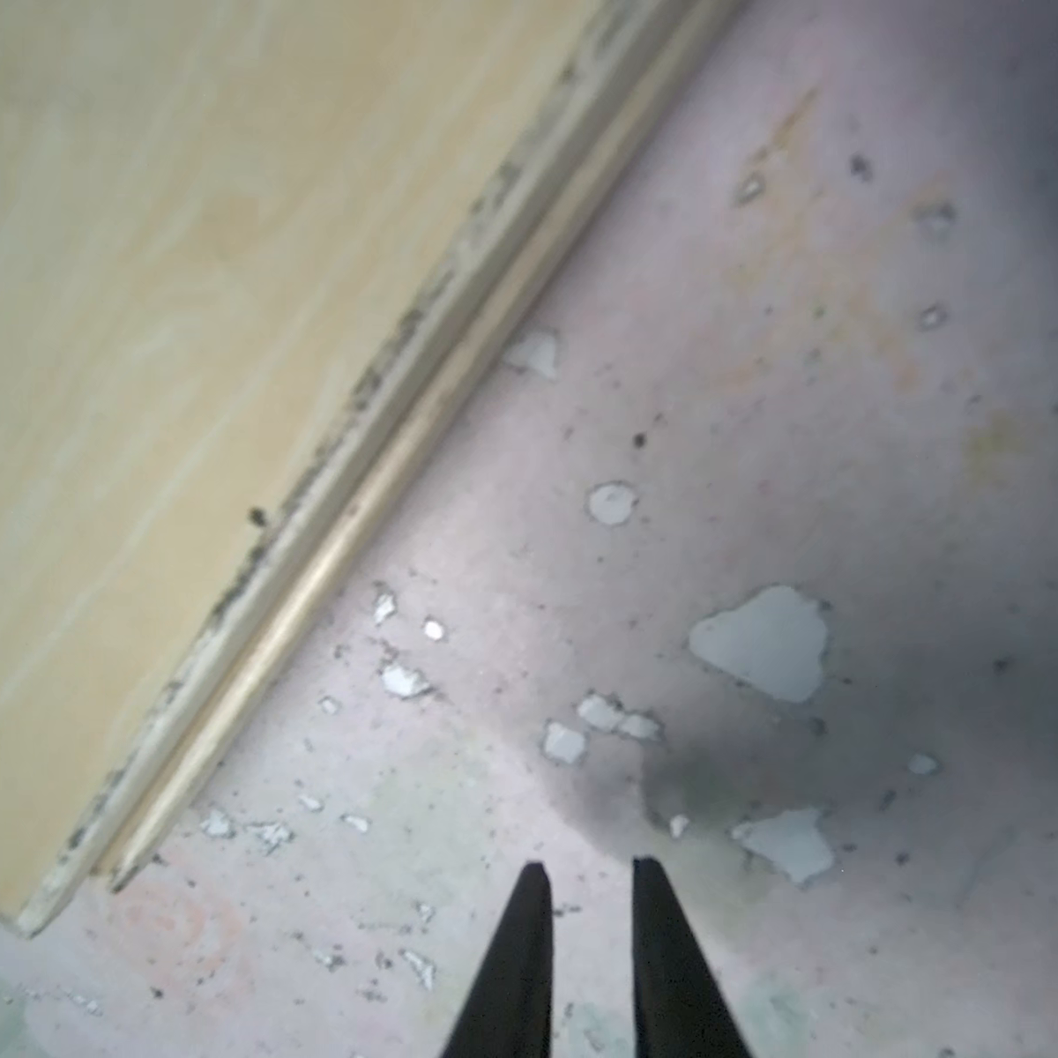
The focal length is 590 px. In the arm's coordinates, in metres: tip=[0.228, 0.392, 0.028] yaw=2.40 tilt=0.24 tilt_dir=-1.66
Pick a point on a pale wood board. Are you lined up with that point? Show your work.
Pale wood board: at (89, 233)
Where the gripper would land: (590, 831)
Offset right in the picture ~ -0.058 m
Offset up in the picture ~ 0.090 m
Picture right, in the arm's axes = (cos(yaw), sin(yaw)) = (cos(2.40), sin(2.40)) = (-0.737, 0.675)
Picture up, in the arm's axes = (-sin(yaw), cos(yaw)) = (-0.675, -0.737)
Move = offset right * picture right + offset up * picture up = -0.058 * (-0.737, 0.675) + 0.090 * (-0.675, -0.737) = (-0.018, -0.105) m
Target = tip + move = (0.228, 0.392) + (-0.018, -0.105) = (0.210, 0.287) m
Length of the move = sqrt((-0.018)**2 + (-0.105)**2) = 0.107 m
Lined up (within 0.02 m)? 0.107 >= 0.02, so no
